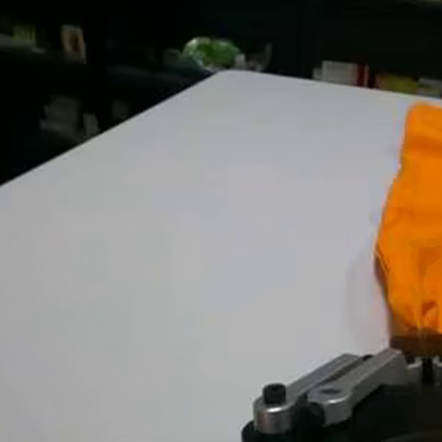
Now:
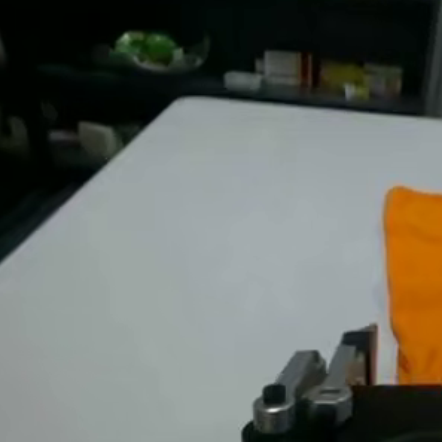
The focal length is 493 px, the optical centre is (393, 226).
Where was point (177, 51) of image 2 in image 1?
[240, 57]
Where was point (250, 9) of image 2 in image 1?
[312, 20]
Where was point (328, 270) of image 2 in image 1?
[342, 220]
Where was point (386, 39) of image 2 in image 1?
out of view
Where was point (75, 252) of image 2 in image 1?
[87, 182]
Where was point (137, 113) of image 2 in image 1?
hidden
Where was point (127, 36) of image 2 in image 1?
[195, 41]
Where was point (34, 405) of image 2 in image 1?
[3, 306]
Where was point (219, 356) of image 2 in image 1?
[207, 284]
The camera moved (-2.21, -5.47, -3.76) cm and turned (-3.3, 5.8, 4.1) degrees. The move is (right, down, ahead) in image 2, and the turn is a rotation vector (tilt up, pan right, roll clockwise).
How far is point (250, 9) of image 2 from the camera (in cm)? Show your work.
In image 1: (312, 20)
Lens distortion: small
With the camera's turn undone = (312, 20) rotated by (3.3, -5.8, -4.1) degrees = (240, -11)
Disparity in y = -11 - 9 = -20 px
Pixels from centre = -11 - 226 = -237 px
Depth = (focal length × move down - pixels from centre × move ahead) / disparity = (493 × (-5.47) - (-237) × (-3.76)) / (-20) = (-2696.71 - 891.12) / (-20) = -3587.83 / (-20) = 179.4 cm
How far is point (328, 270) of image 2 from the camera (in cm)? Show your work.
In image 1: (342, 220)
Lens distortion: small
With the camera's turn undone = (342, 220) rotated by (3.3, -5.8, -4.1) degrees = (289, 197)
Disparity in y = 197 - 270 = -73 px
Pixels from centre = 197 - 226 = -29 px
Depth = (focal length × move down - pixels from centre × move ahead) / disparity = (493 × (-5.47) - (-29) × (-3.76)) / (-73) = (-2696.71 - 109.04) / (-73) = -2805.75 / (-73) = 38.4 cm
